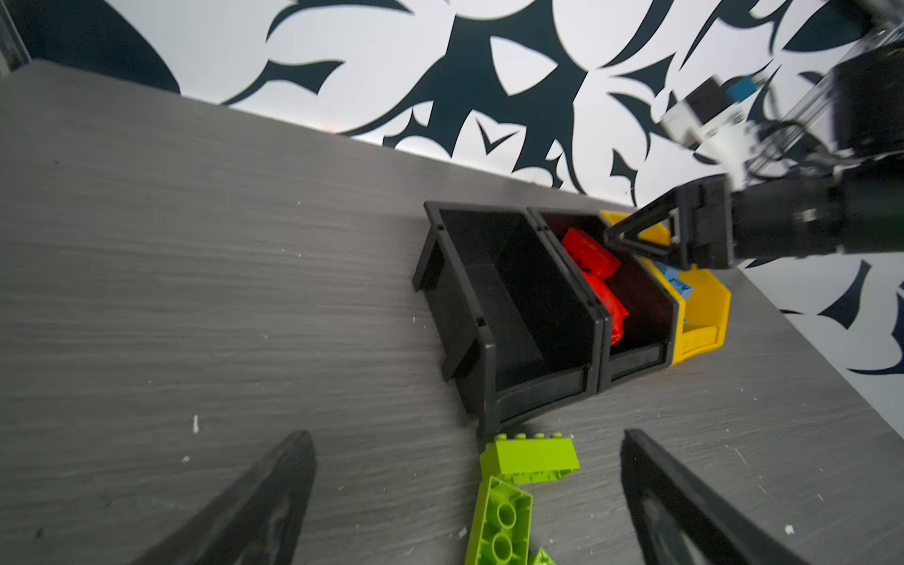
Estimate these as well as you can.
Which side border of the image, right or left, has more space between it and the yellow bin @ (704, 310)?
Answer: Left
After spinning the image half a turn, is the yellow bin @ (704, 310) on the left-hand side?
Answer: Yes
